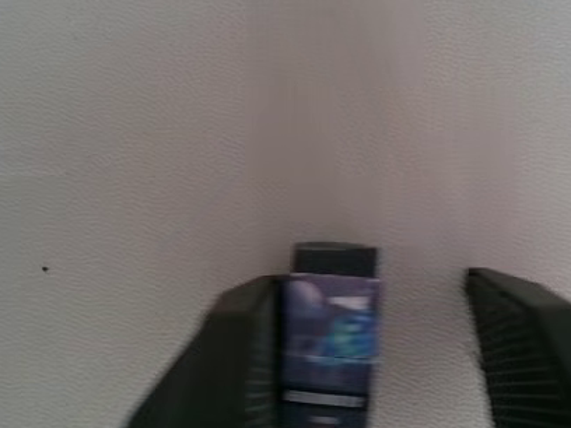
Question: Tell me the distance between the camera and the spot at pixel (x=333, y=383).
[A] 13 cm [B] 9 cm
Answer: B

Question: If I'm looking through this camera, how far away is the small dark block seen at (x=330, y=333)?
[A] 9 cm [B] 2 cm [C] 18 cm [D] 4 cm
Answer: A

Question: Guess how far the spot at pixel (x=403, y=195) is from the lens.
[A] 10 cm [B] 35 cm [C] 19 cm
Answer: A

Question: Estimate how far the spot at pixel (x=430, y=172) lies from the spot at pixel (x=329, y=348) in the physical scene. Report lengths in centimeters. No need to be exact.
Answer: 4 cm

Question: Say the depth of the spot at pixel (x=294, y=267).
[A] 33 cm [B] 18 cm [C] 9 cm
Answer: C

Question: Between the spot at pixel (x=553, y=120) and the small dark block seen at (x=330, y=333), how far is it?
[A] 3 cm [B] 6 cm
Answer: B

Question: what depth is the spot at pixel (x=329, y=348) at
[A] 6 cm [B] 9 cm [C] 13 cm [D] 4 cm
Answer: B

Question: What's the camera depth reading for the spot at pixel (x=304, y=130)?
[A] 32 cm [B] 10 cm [C] 22 cm [D] 15 cm
Answer: B

